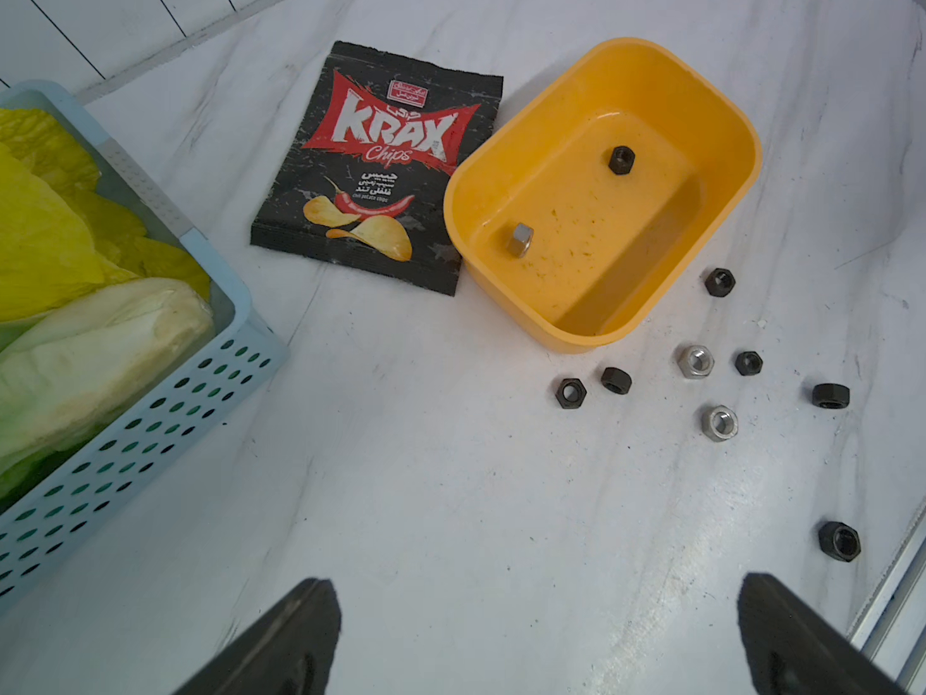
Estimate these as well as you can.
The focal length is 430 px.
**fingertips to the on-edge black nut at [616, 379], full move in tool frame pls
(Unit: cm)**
Right by 7.3 cm, then down by 7.6 cm, then forward by 21.5 cm.

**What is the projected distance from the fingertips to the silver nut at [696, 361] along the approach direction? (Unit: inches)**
9.7 in.

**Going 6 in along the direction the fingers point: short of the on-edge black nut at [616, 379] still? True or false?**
True.

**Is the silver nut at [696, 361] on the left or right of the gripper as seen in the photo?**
Right.

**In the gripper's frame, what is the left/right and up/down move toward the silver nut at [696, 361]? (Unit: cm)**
Right by 14.5 cm, then down by 7.8 cm.

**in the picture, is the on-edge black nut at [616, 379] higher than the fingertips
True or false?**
True.

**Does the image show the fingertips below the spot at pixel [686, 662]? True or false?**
False.

